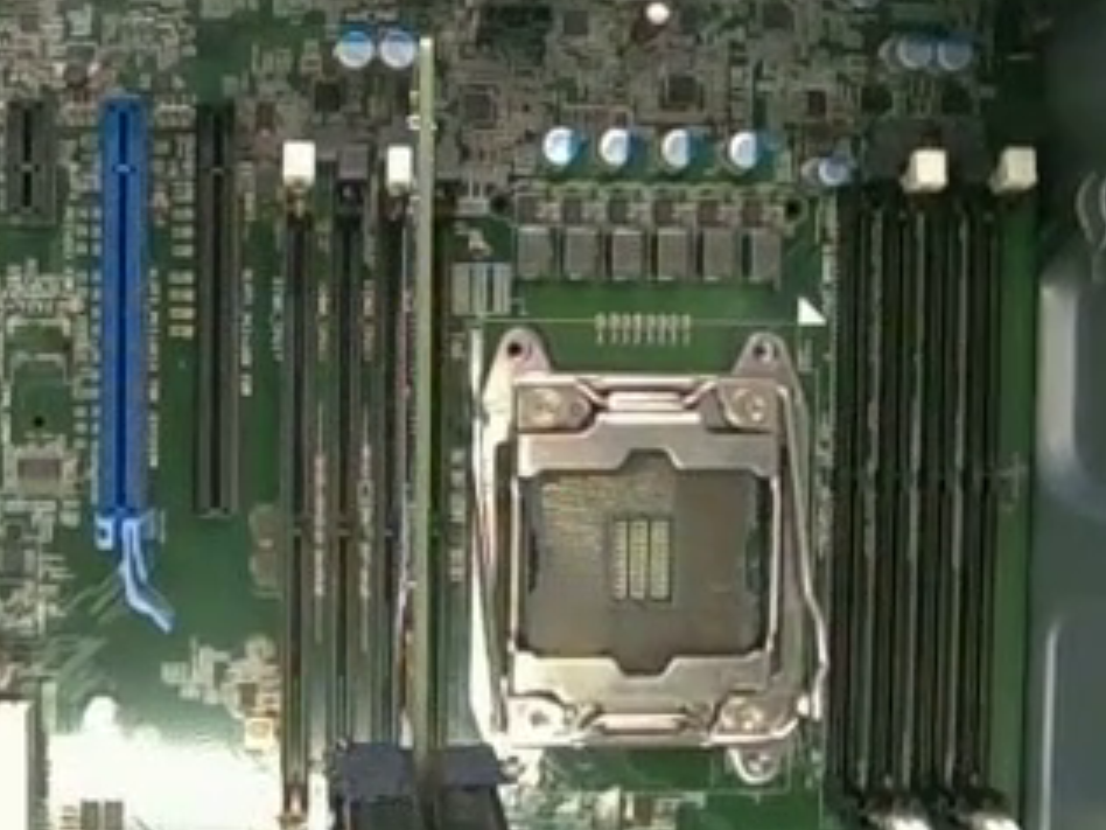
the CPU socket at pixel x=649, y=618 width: 76mm
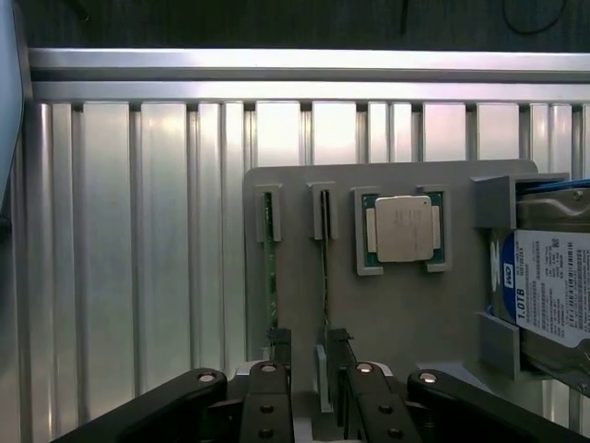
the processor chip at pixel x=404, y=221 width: 38mm
